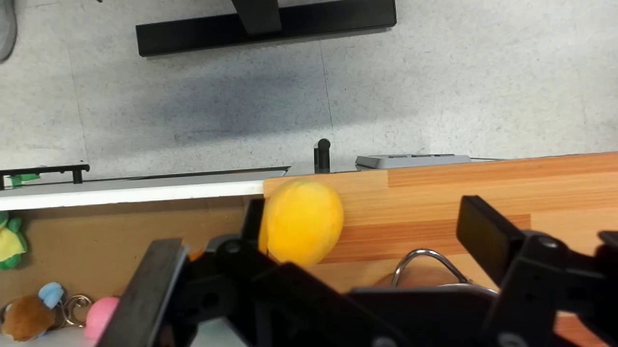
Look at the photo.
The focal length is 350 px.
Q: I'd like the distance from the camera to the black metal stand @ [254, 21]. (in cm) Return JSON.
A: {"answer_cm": 73.4}
